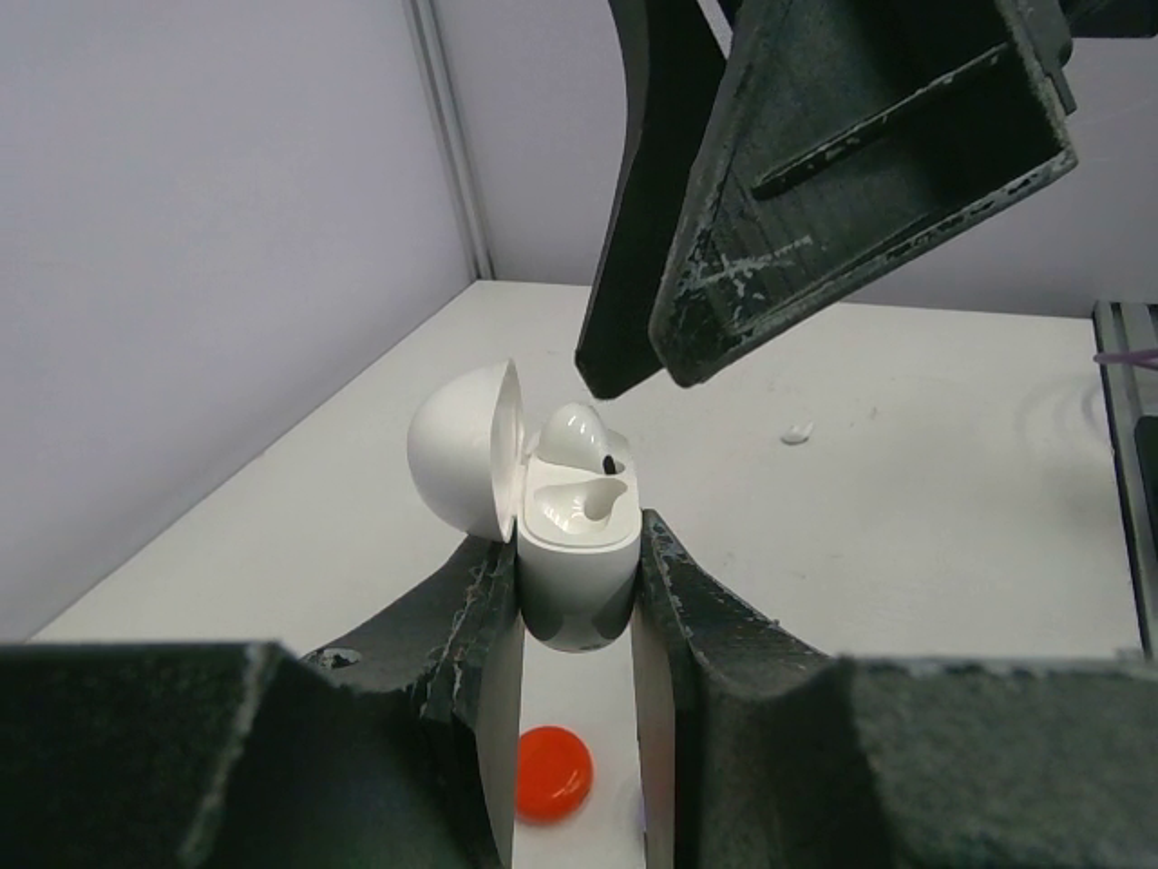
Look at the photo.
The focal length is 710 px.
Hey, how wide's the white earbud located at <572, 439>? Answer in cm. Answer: 1.3
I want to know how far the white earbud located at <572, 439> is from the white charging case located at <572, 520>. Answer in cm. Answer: 1.9
